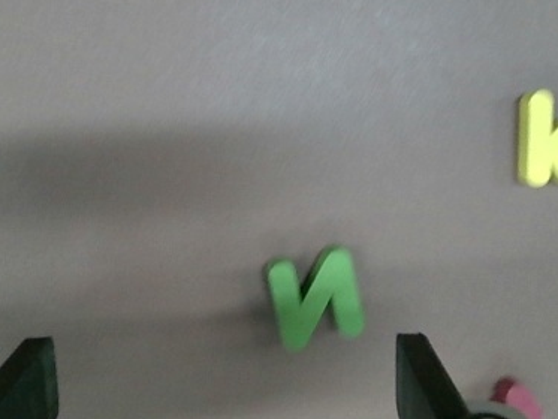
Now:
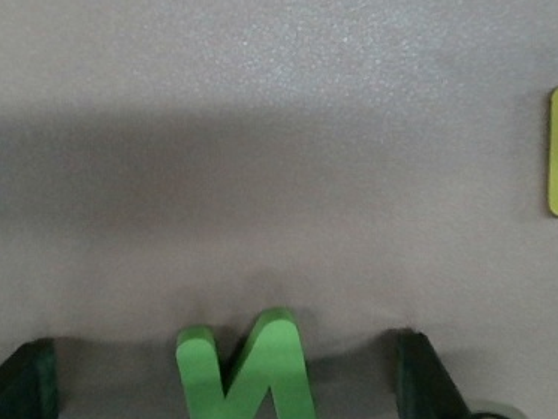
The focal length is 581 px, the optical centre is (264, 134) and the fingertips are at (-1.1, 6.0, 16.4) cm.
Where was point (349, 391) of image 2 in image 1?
[384, 300]
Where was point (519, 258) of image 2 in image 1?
[496, 212]
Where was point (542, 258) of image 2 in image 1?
[512, 213]
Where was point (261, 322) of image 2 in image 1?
[325, 253]
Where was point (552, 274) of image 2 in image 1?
[519, 224]
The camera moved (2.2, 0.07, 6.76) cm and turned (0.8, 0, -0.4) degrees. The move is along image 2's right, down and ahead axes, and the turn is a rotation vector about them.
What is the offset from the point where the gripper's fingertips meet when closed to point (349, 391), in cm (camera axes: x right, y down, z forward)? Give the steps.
Match in image 1: (384, 300)
Lens distortion: small
With the camera's turn undone = (384, 300) rotated by (-0.8, 0, 0.4) degrees = (383, 310)
Shift in y = 310 - 391 = -81 px
Pixels from centre = 310 - 134 = 176 px
Depth = (focal length * move down - pixels from centre * move ahead) / shift = (581 * 0.07 - 176 * 6.76) / (-81) = (40.67 - 1189.76) / (-81) = -1149.09 / (-81) = 14.2 cm
Right of the camera = (x - centre x) * depth / focal length = (349 - 264) * 14.2 / 581 = 2.1 cm
Down from the camera = (y - centre y) * depth / focal length = (391 - 134) * 14.2 / 581 = 6.3 cm
From the fingertips = (right, down, depth) - fingertips = (2.1, 6.3, 14.2) - (-1.1, 6.0, 16.4) = (3.2, 0.3, -2.2) cm
Would closing now pinch that exact spot? maybe
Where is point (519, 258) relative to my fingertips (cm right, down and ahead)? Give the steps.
Match in image 1: (496, 212)
Lens distortion: small
With the camera's turn undone = (496, 212) rotated by (-0.8, 0, 0.4) degrees = (496, 222)
Shift in y = 222 - 258 = -36 px
Pixels from centre = 222 - 134 = 88 px
Depth = (focal length * move down - pixels from centre * move ahead) / shift = (581 * 0.07 - 88 * 6.76) / (-36) = (40.67 - 594.88) / (-36) = -554.21 / (-36) = 15.4 cm
Right of the camera = (x - centre x) * depth / focal length = (519 - 264) * 15.4 / 581 = 6.8 cm
Down from the camera = (y - centre y) * depth / focal length = (258 - 134) * 15.4 / 581 = 3.3 cm
From the fingertips = (right, down, depth) - fingertips = (6.8, 3.3, 15.4) - (-1.1, 6.0, 16.4) = (7.9, -2.7, -1.0) cm
Would closing now pinch that exact spot? no
